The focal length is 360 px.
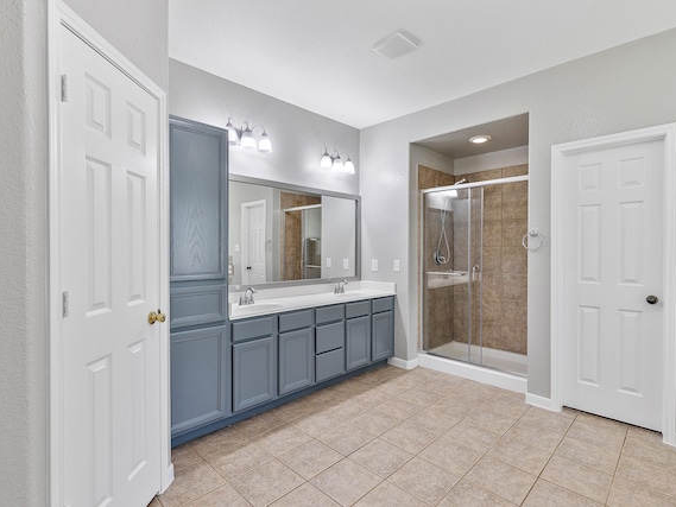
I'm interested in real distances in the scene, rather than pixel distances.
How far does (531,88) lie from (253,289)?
289cm

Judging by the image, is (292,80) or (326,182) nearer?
(292,80)

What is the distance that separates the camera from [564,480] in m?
1.93

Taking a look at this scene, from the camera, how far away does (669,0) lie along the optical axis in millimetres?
1992

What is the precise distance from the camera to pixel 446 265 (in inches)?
155

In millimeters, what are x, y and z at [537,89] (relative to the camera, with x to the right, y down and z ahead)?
(1615, -1325, 2851)

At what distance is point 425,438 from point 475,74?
2.81 metres

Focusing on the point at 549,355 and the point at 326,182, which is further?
the point at 326,182

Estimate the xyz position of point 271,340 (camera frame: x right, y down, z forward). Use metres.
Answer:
(-0.50, 0.66, 2.76)

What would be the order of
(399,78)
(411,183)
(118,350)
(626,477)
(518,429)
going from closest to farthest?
(118,350)
(626,477)
(518,429)
(399,78)
(411,183)

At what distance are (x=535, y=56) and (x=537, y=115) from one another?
0.45 m

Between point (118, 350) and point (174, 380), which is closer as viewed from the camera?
point (118, 350)

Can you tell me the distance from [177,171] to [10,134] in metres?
1.11

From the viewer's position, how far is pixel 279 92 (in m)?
3.26

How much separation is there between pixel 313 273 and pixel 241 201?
1080 millimetres

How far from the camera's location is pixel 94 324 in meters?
1.43

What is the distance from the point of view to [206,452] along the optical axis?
2262mm

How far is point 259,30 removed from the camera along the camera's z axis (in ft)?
7.71

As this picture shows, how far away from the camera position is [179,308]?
2254 millimetres

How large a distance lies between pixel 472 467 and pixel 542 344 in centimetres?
127

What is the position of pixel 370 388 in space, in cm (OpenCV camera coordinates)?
(30, 124, 328)

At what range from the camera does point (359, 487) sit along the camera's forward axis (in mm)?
1911

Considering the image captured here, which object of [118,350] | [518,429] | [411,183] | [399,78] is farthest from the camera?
[411,183]
